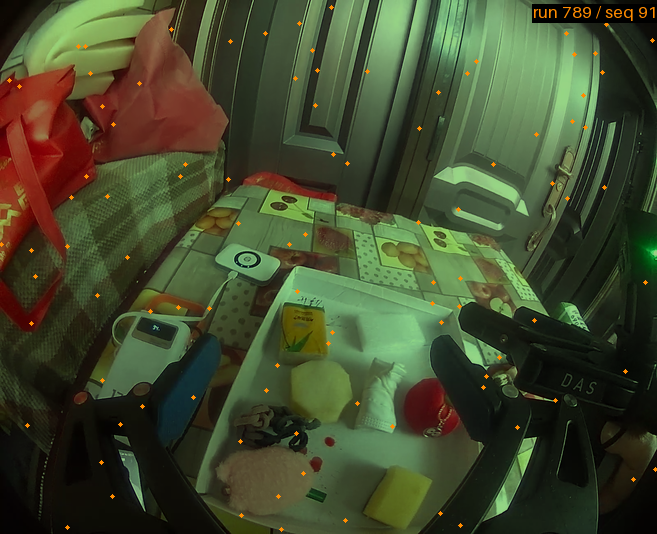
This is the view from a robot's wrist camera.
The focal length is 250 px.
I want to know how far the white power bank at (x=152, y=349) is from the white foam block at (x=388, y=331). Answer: Roughly 28.8 cm
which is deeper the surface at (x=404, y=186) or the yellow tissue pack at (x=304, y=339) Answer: The surface at (x=404, y=186)
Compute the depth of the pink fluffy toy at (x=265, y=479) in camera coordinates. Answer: Roughly 13.9 cm
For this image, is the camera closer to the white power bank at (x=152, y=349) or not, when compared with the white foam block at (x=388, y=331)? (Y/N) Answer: Y
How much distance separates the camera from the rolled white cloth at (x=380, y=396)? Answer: Roughly 22.5 cm
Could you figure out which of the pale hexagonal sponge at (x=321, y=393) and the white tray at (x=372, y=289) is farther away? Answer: The white tray
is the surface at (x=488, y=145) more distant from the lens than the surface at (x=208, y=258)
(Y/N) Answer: Y
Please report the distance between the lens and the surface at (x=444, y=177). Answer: Roughly 80.9 cm
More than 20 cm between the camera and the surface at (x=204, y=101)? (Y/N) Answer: Y
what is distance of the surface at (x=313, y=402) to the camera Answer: Roughly 21.7 cm
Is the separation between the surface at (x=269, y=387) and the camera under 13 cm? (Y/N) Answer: N
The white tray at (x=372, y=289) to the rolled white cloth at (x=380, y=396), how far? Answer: Roughly 16.3 cm
